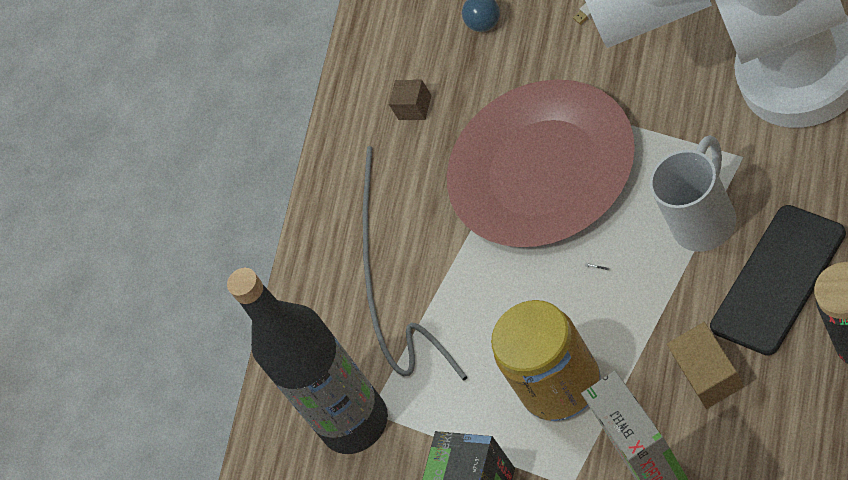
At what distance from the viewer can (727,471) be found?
247.5 centimetres

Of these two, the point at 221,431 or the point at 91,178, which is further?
the point at 91,178

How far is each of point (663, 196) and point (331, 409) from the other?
404 mm

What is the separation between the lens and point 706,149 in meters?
2.583

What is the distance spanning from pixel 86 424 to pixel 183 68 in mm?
650

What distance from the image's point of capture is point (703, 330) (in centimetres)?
252.5

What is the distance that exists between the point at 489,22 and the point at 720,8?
0.377 m

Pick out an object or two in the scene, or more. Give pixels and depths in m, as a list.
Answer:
- box (632, 431): 2.328 m

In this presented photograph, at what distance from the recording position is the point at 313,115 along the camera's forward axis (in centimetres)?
287.5

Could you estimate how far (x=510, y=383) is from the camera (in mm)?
2524

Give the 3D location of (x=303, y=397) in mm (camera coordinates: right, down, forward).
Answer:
(-120, 156, 2525)

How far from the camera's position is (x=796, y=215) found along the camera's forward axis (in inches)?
101.80

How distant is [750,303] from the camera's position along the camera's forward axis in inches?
100.46

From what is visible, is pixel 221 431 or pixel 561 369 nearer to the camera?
pixel 561 369

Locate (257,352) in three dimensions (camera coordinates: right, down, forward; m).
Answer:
(-0.163, 0.110, 2.484)

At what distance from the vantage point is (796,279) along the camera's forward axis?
2548 millimetres

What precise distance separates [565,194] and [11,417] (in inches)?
59.17

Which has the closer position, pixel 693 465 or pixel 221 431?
pixel 693 465
